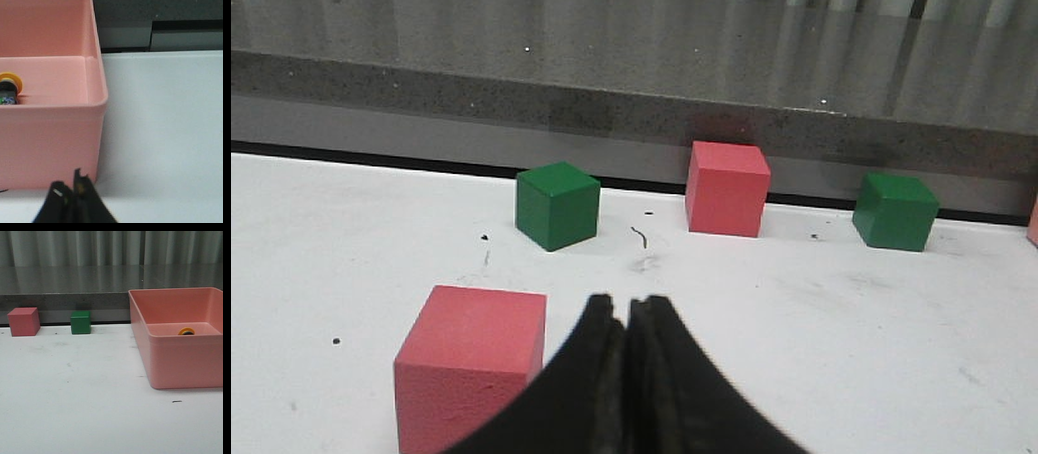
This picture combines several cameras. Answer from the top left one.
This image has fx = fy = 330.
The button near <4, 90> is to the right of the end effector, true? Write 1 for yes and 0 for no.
0

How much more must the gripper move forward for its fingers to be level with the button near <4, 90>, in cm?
Roughly 30.9 centimetres ahead of the tips.

